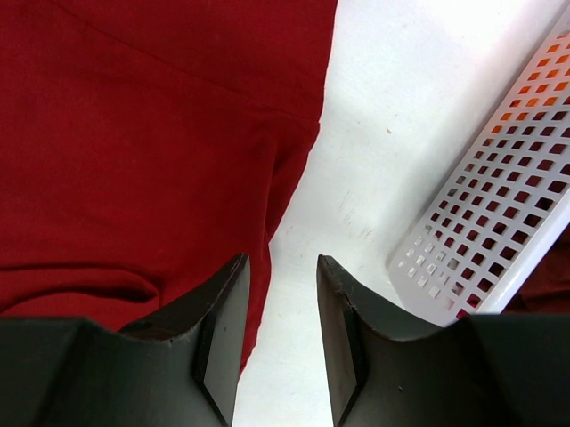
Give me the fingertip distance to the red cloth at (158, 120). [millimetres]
Around 96 mm.
